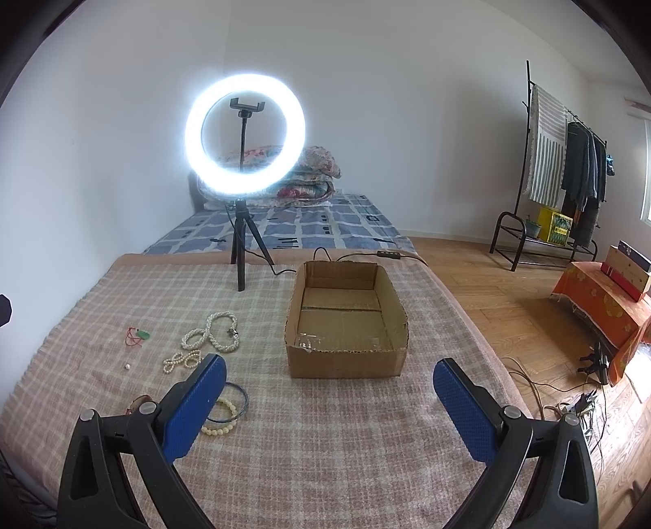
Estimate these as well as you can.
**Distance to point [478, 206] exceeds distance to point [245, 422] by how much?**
148.4 cm

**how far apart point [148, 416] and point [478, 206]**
225.4 cm

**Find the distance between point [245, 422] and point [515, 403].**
39.9 cm

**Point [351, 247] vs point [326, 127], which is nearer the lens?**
point [351, 247]

